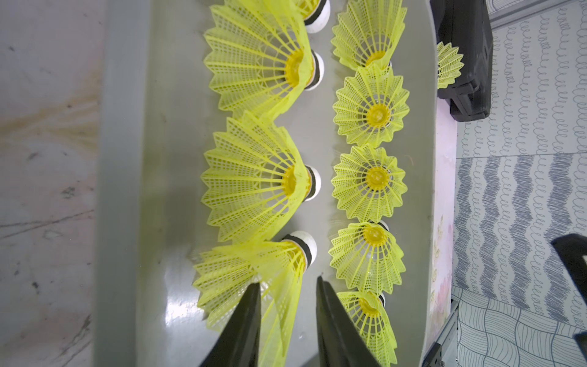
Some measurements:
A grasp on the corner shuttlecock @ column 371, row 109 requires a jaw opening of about 6.1 centimeters.
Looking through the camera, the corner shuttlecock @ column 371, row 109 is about 20.9 centimeters away.
